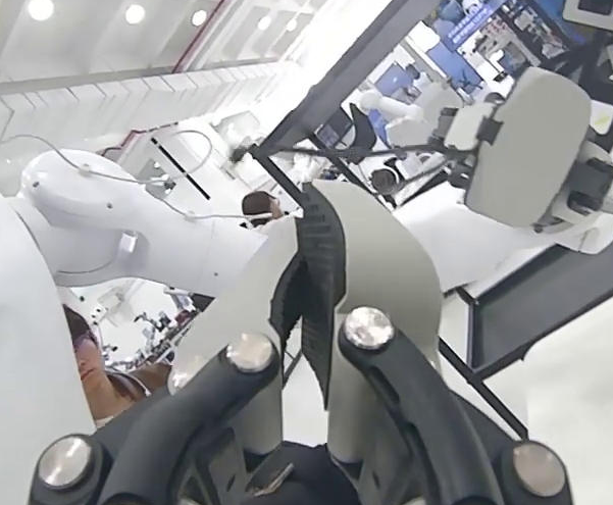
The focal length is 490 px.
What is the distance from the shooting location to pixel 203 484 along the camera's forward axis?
0.255 feet

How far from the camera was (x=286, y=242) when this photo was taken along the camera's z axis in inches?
4.45

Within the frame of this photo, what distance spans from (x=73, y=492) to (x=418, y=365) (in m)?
0.05

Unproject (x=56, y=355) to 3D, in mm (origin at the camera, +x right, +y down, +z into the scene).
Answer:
(-185, 77, 374)

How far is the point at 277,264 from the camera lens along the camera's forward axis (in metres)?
0.11

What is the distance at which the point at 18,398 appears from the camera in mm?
341

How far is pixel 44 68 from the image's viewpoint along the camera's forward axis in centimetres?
391.9

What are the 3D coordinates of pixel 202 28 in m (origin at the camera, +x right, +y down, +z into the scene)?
(-1.144, -2.309, 4.966)

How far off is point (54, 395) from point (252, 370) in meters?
0.34

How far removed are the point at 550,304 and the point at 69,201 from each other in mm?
890

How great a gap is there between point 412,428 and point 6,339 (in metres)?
0.34

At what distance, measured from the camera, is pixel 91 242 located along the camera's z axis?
1.509 ft

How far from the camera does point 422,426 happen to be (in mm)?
71

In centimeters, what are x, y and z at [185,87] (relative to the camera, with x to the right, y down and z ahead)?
(-124.3, -157.8, 474.2)

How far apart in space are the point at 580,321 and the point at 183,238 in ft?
1.40

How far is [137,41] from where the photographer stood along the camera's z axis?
14.658ft

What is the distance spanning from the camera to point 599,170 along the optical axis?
227mm
